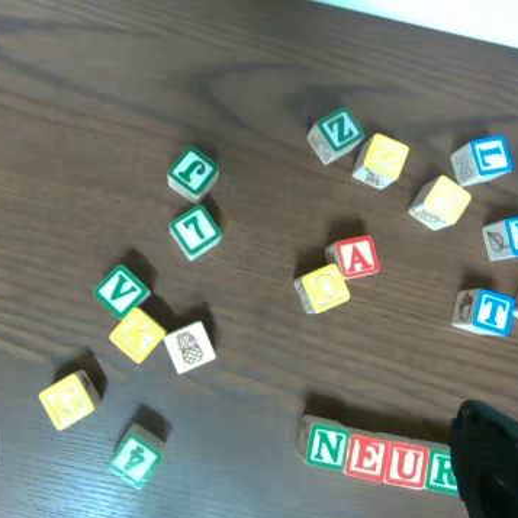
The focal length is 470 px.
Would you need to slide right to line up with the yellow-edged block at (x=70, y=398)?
nope
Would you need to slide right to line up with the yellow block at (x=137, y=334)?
nope
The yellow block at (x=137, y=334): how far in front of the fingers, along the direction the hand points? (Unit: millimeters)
214 millimeters
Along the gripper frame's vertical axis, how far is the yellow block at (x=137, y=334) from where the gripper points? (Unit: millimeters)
126 millimeters down
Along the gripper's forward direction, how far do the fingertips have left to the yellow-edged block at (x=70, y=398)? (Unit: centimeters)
18.7 centimeters
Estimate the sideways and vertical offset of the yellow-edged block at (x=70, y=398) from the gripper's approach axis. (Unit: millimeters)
104 millimeters to the left / 163 millimeters down
